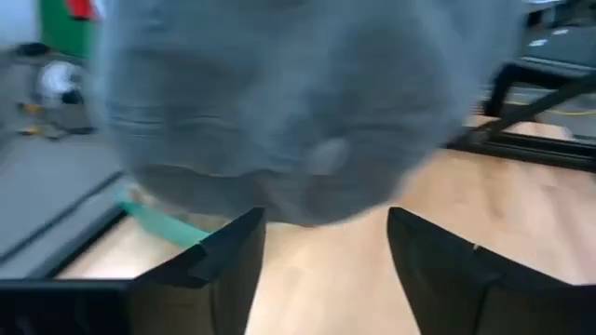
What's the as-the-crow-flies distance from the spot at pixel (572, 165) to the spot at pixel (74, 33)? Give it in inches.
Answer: 186.0 in.
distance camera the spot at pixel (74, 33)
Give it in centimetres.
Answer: 359.2 cm.
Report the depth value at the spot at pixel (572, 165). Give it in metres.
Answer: 0.561 m.
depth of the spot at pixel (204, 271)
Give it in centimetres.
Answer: 6.2 cm.
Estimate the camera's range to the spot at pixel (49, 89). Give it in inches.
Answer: 84.8 in.
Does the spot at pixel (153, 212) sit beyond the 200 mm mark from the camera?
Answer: Yes.
